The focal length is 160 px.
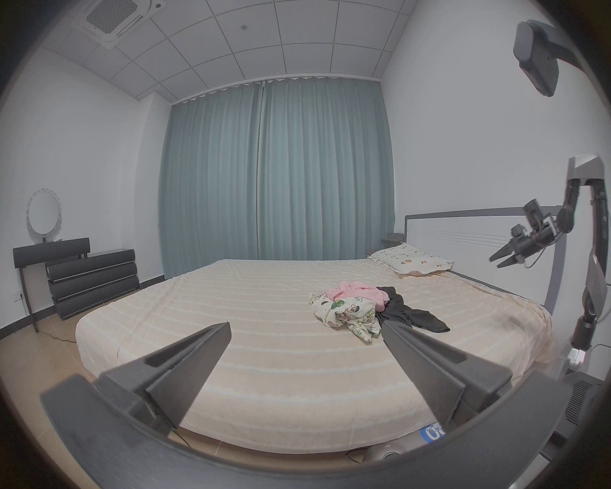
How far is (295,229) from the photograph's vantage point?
6.417ft

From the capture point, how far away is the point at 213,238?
2.001 m

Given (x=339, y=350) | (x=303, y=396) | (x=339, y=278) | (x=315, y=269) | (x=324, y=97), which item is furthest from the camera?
(x=324, y=97)

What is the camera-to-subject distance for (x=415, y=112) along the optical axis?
1.166m

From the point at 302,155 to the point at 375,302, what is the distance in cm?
185.8

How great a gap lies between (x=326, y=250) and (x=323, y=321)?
1.460m

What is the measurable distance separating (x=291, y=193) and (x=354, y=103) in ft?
5.023

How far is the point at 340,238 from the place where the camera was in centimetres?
195.7

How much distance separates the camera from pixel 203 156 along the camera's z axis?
1872 millimetres

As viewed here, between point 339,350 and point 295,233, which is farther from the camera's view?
point 295,233

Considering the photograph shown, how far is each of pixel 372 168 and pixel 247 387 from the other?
2.232 m

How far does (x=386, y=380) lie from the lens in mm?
283

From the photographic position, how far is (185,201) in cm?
195.4

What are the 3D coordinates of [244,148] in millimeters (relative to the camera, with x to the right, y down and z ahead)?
(-763, -1222, 1852)

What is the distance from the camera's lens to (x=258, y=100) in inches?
69.41

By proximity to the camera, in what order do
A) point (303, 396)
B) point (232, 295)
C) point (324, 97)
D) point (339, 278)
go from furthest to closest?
point (324, 97) → point (339, 278) → point (232, 295) → point (303, 396)

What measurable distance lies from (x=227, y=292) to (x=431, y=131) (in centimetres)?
195.6

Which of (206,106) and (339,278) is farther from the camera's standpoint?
(206,106)

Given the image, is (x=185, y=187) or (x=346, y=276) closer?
(x=346, y=276)

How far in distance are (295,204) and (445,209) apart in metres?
1.517

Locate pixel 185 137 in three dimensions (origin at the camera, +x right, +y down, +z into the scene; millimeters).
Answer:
(-1754, -1577, 1838)

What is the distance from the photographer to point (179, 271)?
6.804 ft

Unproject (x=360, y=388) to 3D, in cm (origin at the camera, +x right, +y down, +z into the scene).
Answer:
(12.0, 31.2, 27.5)
